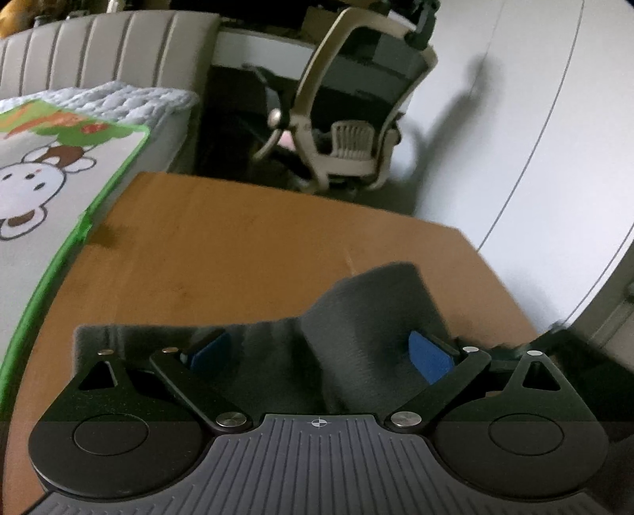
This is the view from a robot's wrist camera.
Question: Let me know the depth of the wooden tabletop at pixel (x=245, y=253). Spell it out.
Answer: twenty-eight centimetres

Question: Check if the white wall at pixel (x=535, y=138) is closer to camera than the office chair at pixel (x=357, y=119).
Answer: yes

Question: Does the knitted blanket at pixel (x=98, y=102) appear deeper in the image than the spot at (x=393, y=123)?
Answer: no

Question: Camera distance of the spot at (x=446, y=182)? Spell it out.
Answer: one hundred one centimetres

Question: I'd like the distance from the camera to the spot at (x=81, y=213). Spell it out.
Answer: twenty-three centimetres

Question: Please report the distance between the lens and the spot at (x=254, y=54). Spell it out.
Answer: ninety-seven centimetres

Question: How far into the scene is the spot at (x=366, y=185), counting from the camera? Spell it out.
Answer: one hundred one centimetres

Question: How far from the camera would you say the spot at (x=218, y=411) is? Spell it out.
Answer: six centimetres

